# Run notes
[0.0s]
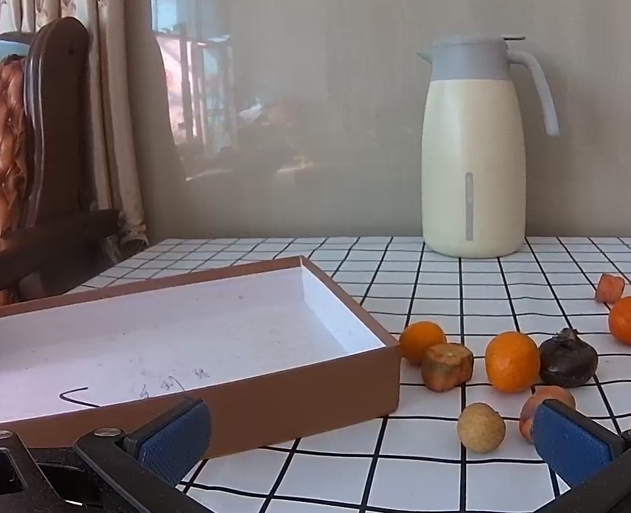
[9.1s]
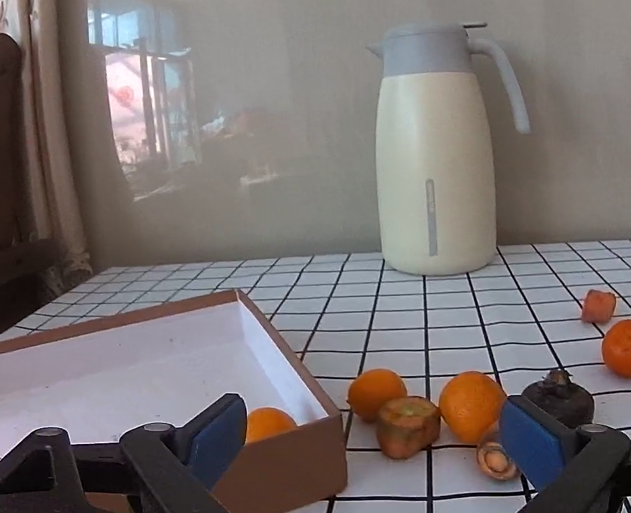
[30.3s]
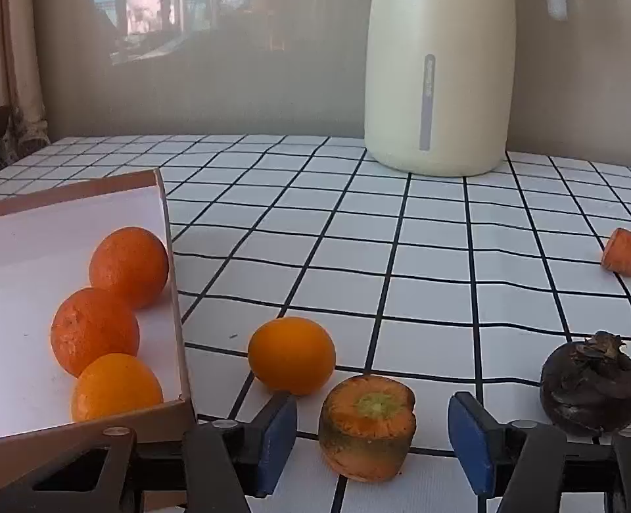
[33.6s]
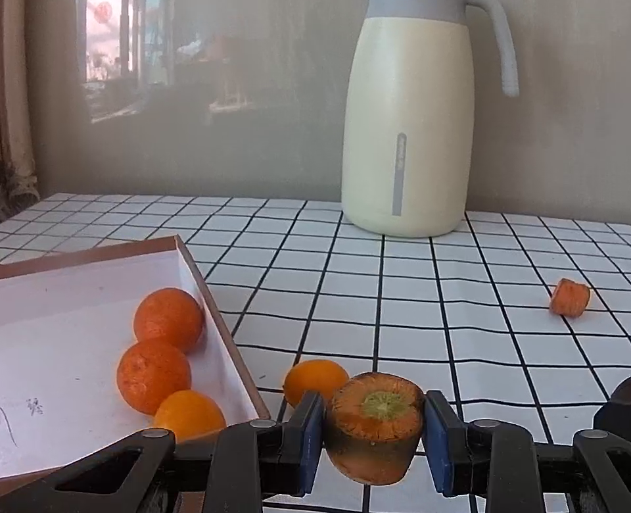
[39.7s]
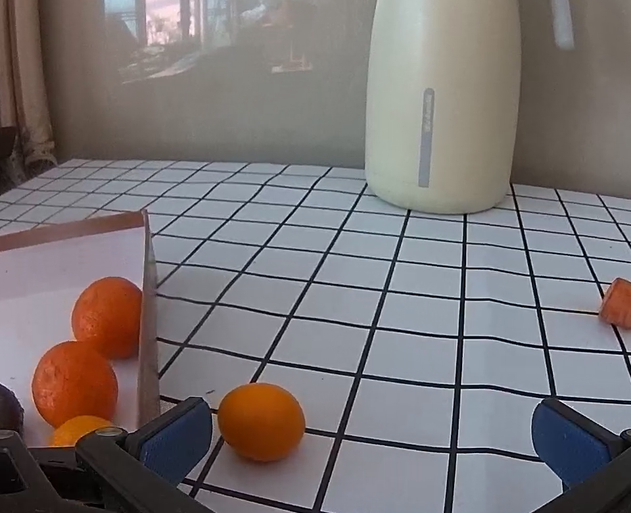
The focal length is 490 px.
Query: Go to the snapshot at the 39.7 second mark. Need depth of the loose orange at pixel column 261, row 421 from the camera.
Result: About 17.1 cm from the camera.
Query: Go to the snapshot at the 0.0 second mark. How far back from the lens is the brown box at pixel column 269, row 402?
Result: About 25.7 cm.
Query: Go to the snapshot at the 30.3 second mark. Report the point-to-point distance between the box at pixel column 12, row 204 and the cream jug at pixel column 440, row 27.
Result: roughly 33.2 cm
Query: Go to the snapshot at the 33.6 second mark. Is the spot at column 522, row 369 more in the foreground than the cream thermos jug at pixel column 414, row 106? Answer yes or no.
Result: Yes.
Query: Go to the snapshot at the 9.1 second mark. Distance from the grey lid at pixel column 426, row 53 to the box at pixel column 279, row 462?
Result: Approximately 41.5 cm.
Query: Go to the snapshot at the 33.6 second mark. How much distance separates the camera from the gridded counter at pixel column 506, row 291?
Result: The camera is 37.4 cm from the gridded counter at pixel column 506, row 291.
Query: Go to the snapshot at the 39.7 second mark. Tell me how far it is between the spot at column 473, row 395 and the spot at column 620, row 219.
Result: Roughly 28.6 cm in a straight line.
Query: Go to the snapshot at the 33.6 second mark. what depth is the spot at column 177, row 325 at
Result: I'd estimate 27.0 cm.
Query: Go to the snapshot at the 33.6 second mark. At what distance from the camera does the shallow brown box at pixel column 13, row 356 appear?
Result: The camera is 27.8 cm from the shallow brown box at pixel column 13, row 356.
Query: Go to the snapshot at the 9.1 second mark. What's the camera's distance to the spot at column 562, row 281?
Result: Depth: 44.9 cm.
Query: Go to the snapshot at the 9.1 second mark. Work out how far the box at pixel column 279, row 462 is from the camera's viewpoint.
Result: About 20.1 cm from the camera.
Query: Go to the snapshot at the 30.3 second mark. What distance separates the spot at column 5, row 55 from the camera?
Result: That's 55.5 cm.
